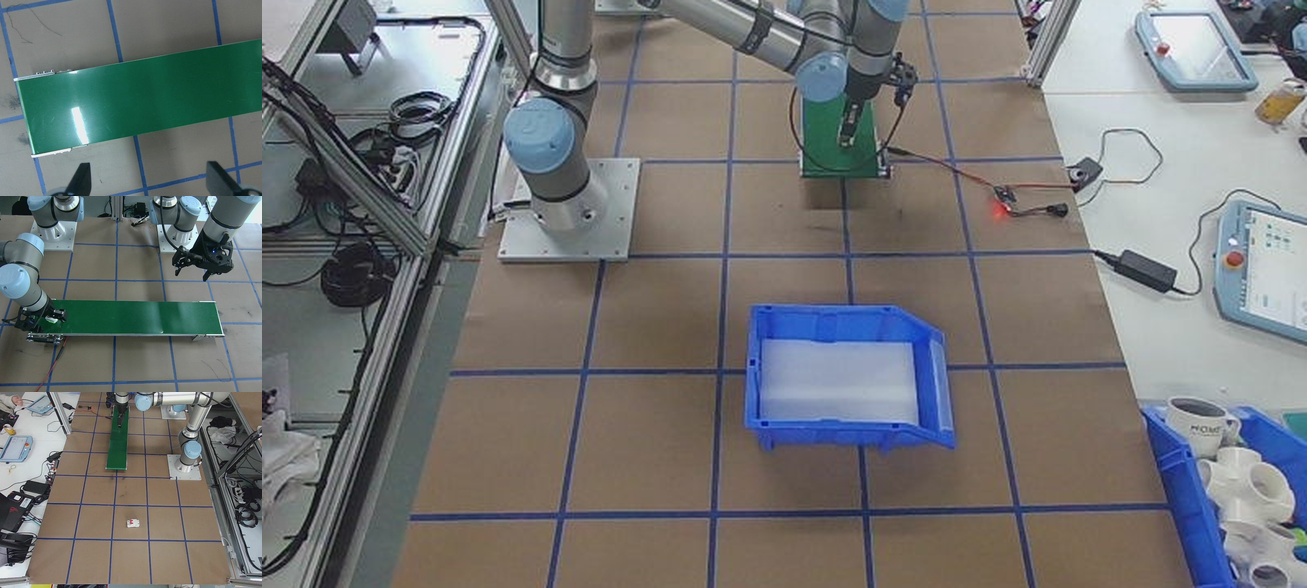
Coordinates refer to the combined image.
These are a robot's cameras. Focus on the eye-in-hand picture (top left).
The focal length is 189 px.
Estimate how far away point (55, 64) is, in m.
0.435
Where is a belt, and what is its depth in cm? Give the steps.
Pixel: (142, 106)
Opposite edges: (139, 60), (151, 131)
Apparent span = √((151 - 139)² + (131 - 60)²) = 72 px
Physical span ≈ 14.8 cm
Distance = focal length × physical span / apparent span = 189 × 14.8 / 72 = 38.9 cm
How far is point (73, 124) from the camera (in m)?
0.378
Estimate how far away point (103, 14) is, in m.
0.434
